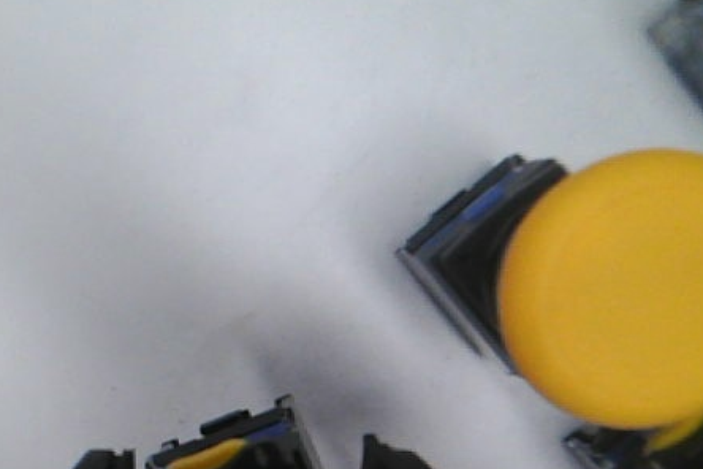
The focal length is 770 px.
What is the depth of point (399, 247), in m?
0.171
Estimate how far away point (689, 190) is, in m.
0.098
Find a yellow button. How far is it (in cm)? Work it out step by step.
Position in the image: (626, 281)
Edge pixels: (624, 154), (624, 427)
Size in the image = 427 − 154 = 273 px
Physical size ≈ 3.6 cm
Depth = focal length × physical size / size in the image = 770 × 3.6 / 273 = 10.2 cm
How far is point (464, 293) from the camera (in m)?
0.144
